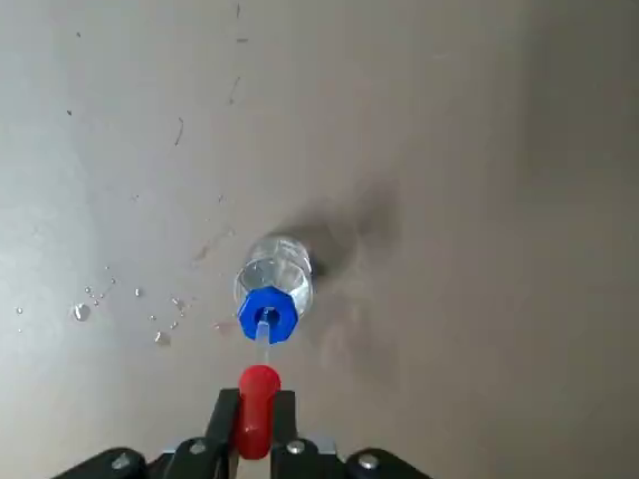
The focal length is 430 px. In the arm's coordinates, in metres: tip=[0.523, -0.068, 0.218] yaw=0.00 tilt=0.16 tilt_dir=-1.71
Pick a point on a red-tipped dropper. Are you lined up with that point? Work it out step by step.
Red-tipped dropper: pixel (256, 410)
Going straight down, the gripper lands at: (273, 300)
Gap right in the picture ≈ 0.001 m
Gap up in the picture ≈ 0.009 m (measured in the arm's xy plane; from this camera angle, the point appears below the landing spot)
Picture right, in the arm's axes = (cos(yaw), sin(yaw)) = (cos(0.00), sin(0.00)) = (1.000, 0.000)
Picture up, in the arm's axes = (-sin(yaw), cos(yaw)) = (0.000, 1.000)
Move = gap right × picture right + gap up × picture up = 0.001 × (1.000, 0.000) + 0.009 × (0.000, 1.000) = (0.001, 0.009) m
Target = tip + move = (0.523, -0.068) + (0.001, 0.009) = (0.524, -0.059) m
Length of the move = √(0.001² + 0.009²) = 0.009 m
Lined up (within 0.02 m)? 0.009 < 0.02, so yes
